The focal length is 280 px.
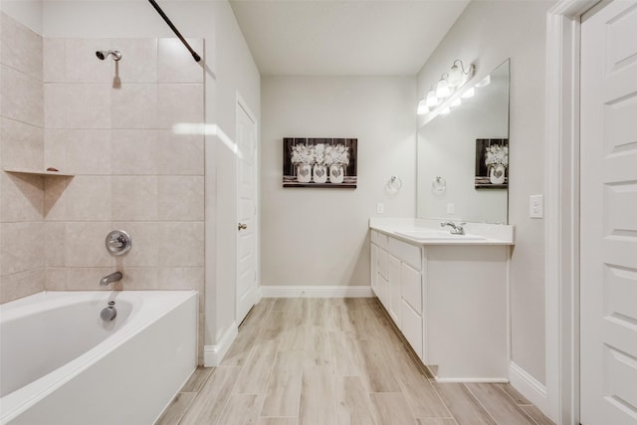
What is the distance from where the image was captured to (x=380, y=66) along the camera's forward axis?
304 centimetres

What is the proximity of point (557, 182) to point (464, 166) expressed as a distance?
36.7 inches

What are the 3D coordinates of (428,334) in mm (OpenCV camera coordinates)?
(662, 737, 1684)

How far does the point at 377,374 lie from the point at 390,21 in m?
2.69

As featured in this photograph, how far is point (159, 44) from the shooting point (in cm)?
182

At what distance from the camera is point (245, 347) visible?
2.11m

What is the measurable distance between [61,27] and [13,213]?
1.24m

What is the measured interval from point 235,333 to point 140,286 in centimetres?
81

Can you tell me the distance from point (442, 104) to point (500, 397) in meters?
2.27

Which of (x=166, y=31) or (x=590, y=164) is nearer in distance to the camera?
(x=590, y=164)

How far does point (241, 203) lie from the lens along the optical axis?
8.27 feet

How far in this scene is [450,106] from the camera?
2426 millimetres

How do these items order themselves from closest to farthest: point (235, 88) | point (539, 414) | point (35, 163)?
point (539, 414)
point (35, 163)
point (235, 88)

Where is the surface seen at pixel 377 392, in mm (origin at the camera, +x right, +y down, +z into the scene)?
(337, 1026, 1593)

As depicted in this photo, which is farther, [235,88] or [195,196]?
[235,88]

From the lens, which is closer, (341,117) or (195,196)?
(195,196)

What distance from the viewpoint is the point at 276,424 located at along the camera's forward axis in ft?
4.42

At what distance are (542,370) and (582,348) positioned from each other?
0.76ft

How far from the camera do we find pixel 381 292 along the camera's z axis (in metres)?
2.71

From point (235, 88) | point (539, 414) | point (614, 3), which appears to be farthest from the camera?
point (235, 88)

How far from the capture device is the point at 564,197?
1333mm

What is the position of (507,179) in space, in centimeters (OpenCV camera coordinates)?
(116, -20, 172)

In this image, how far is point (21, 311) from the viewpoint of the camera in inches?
59.6
